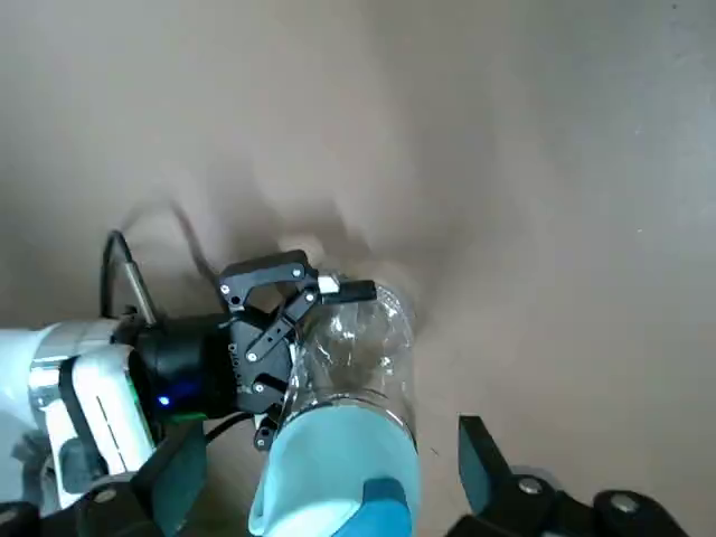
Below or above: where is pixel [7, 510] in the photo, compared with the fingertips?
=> below
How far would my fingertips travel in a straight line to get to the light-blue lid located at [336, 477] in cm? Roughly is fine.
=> 2 cm
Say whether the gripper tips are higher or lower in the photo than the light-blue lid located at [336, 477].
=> higher
